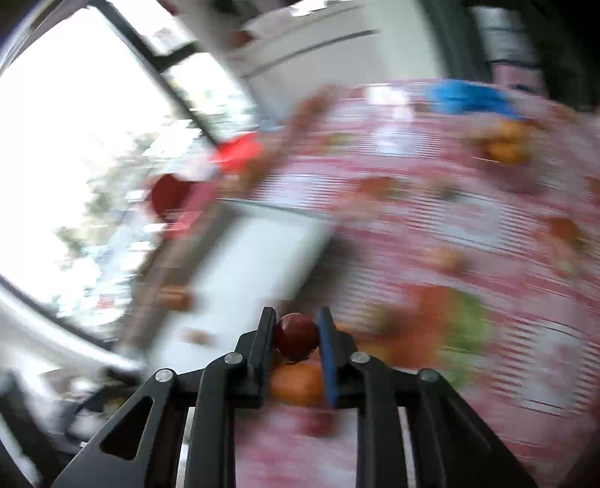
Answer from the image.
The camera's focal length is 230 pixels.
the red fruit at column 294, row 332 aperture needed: 2.1 cm
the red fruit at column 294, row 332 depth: 9.9 cm
